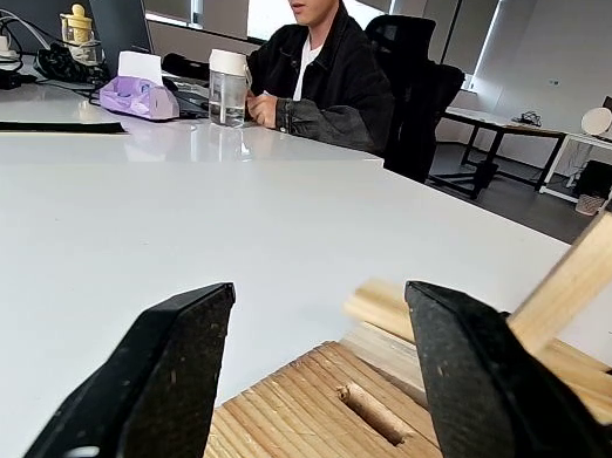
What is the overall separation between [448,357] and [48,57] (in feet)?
3.57

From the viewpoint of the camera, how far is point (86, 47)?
974mm

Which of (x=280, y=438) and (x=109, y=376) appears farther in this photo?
(x=280, y=438)

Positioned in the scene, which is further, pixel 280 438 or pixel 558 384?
pixel 280 438

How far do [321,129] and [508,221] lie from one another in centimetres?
49.7

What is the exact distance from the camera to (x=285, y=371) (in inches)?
7.04

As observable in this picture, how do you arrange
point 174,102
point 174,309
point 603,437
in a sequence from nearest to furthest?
1. point 603,437
2. point 174,309
3. point 174,102

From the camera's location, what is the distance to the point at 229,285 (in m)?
0.10

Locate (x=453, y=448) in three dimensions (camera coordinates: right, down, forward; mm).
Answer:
(30, 45, 69)

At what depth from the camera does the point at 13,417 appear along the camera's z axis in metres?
0.16

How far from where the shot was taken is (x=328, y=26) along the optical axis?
3.274ft

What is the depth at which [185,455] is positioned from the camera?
0.07 m

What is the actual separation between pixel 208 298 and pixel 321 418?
106 mm

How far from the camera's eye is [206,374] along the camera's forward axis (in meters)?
0.08

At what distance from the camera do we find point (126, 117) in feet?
2.49

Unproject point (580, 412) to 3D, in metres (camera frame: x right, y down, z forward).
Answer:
(0.042, 0.028, 0.051)

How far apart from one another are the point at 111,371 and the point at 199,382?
0.072ft

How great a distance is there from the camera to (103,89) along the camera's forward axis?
74.4 centimetres

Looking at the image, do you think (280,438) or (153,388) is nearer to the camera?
(153,388)

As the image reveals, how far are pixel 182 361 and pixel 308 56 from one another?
42.03 inches

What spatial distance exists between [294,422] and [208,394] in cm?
9.1

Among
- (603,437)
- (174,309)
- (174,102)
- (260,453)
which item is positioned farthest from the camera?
(174,102)

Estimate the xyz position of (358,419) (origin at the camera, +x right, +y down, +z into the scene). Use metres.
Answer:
(0.025, 0.090, 0.159)
